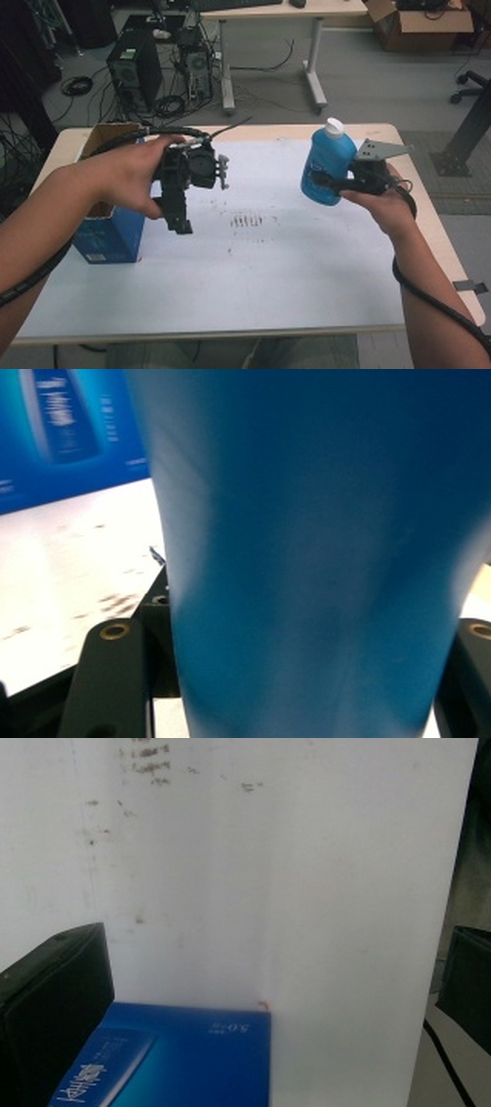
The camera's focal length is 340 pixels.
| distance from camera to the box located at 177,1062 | 9.7 inches |
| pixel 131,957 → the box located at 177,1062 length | 4.3 inches |
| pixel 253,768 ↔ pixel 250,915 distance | 4.6 inches |
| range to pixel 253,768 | 10.0 inches |
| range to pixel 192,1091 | 8.6 inches |
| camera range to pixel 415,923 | 11.0 inches |
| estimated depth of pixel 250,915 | 11.4 inches |
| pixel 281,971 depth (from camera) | 11.9 inches |
